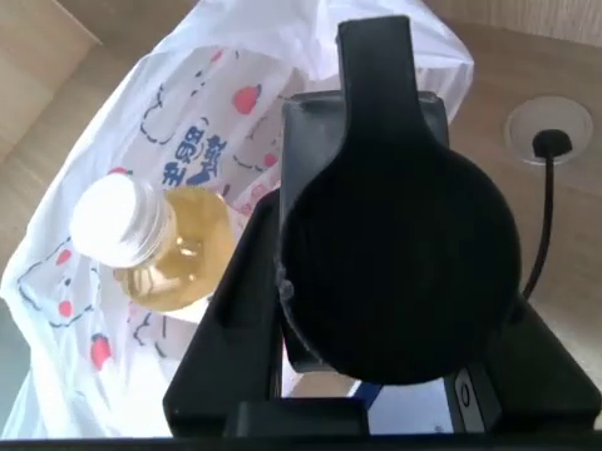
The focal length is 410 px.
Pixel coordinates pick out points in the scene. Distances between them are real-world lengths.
The point at (11, 162) and the point at (580, 18) sit about 66 cm from each other.
Judging by eye, the point at (11, 162) is 58 cm from the camera.
The depth of the point at (255, 64) minus the depth of the point at (92, 216) comes out to 12 cm.
The camera's distance to the point at (568, 326) is greater than its distance to the point at (148, 241) by 6 cm.
The picture puts the point at (580, 18) at a depth of 27 cm.
The point at (169, 268) is at a depth of 20 cm.
The point at (148, 241) and the point at (169, 268) are 2 cm apart.
